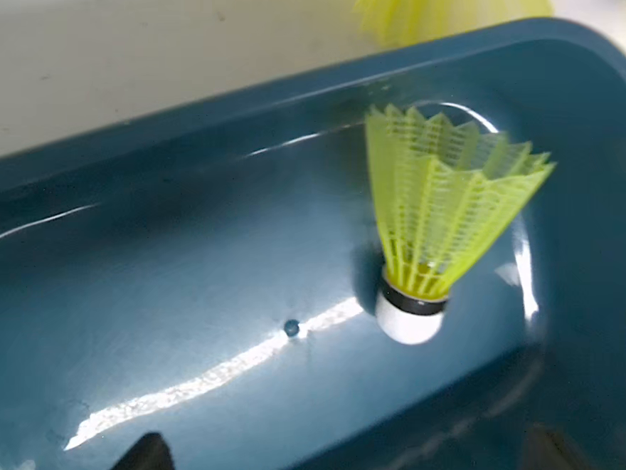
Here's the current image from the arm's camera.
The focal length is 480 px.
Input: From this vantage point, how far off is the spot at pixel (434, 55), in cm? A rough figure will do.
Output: 11 cm.
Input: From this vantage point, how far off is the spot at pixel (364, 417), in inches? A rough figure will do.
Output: 8 in.
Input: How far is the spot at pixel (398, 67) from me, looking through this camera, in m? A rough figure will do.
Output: 0.11 m.
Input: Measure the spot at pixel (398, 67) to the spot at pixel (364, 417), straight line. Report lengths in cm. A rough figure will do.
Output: 14 cm.
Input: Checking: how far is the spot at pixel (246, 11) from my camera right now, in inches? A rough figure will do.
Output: 6 in.
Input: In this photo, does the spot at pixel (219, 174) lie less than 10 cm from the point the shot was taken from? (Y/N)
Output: N.
